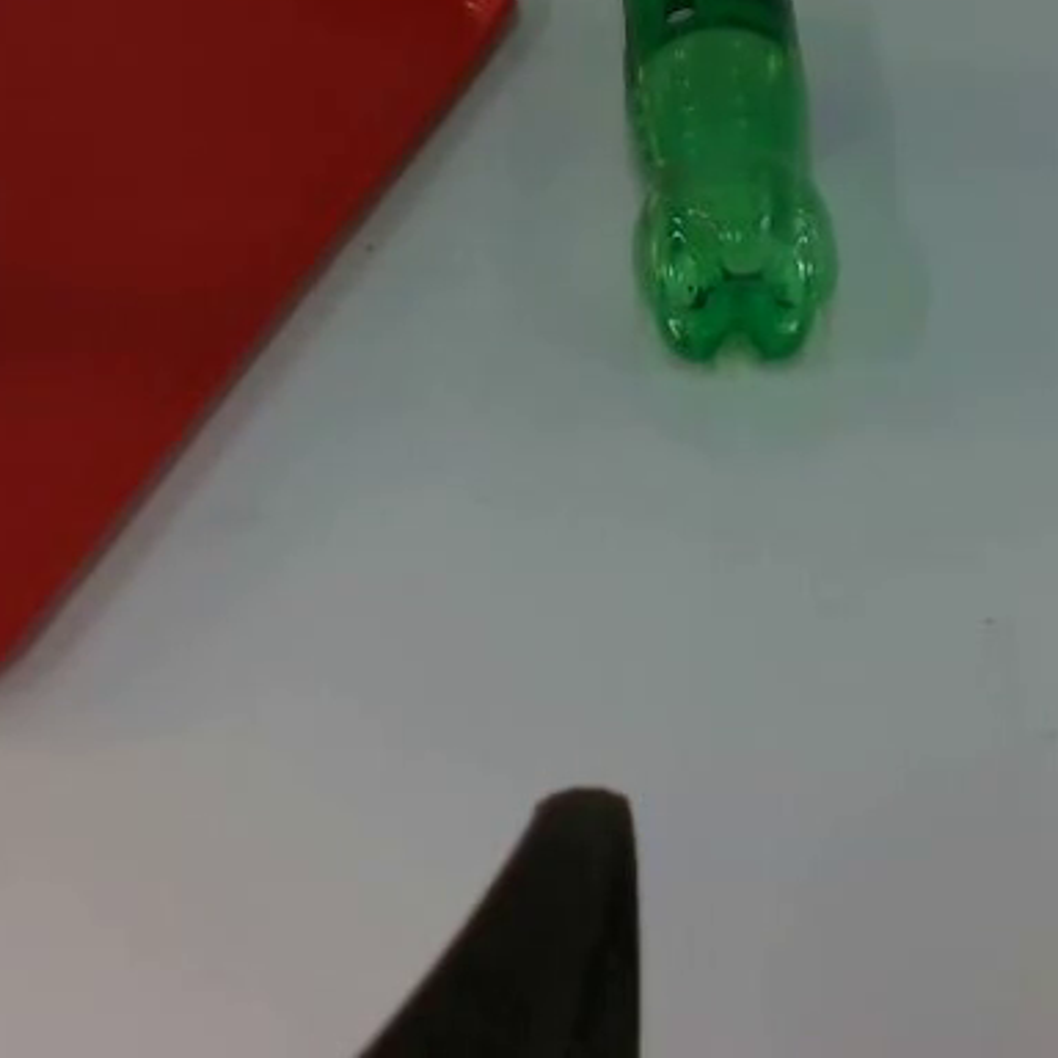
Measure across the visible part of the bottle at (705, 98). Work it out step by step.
True span ≈ 5.6 cm
Edges: (629, 103), (805, 92)
Span in the image = √((805 − 629)² + (103 − 92)²) = 176 px
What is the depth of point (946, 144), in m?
0.575
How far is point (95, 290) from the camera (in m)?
0.543
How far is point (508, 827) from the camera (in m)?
0.415
